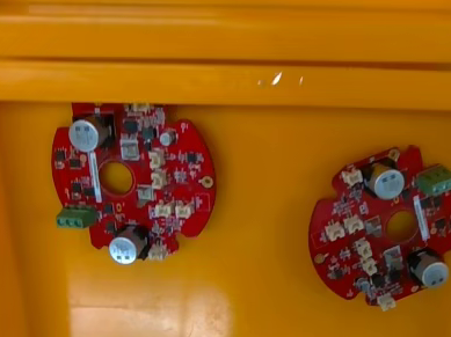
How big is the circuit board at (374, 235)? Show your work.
Real size: about 8.8 cm
Edges: (331, 290), (431, 166)
Apparent size = sqrt((431 - 331)^2 + (290 - 166)^2) = 159 px
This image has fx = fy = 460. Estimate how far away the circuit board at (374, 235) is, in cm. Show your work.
Depth = focal length * real size / apparent size = 460 * 8.8 / 159 = 25.5 cm
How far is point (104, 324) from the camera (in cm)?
28.1
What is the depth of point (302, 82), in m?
0.17
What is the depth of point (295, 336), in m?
0.29
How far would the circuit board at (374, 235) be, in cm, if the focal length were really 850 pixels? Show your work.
Depth = focal length * real size / apparent size = 850 * 8.8 / 159 = 47.0 cm
